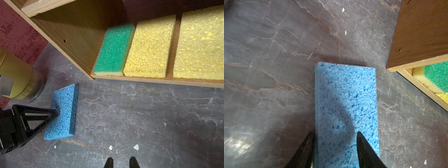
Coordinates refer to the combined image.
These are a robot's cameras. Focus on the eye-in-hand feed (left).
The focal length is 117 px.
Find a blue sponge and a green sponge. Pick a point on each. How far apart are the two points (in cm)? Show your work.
Blue sponge: pixel (64, 108), depth ≈ 28.1 cm
Green sponge: pixel (114, 50), depth ≈ 24.8 cm
Difference across the image ≈ 16.9 cm
Depth difference = 28.1 - 24.8 = 3.3 cm
Total distance = √(difference across the image² + depth difference²) = √(16.9² + 3.3²) = 17.2 cm
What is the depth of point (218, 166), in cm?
14.8
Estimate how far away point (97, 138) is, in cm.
23.3
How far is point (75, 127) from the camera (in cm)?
26.5
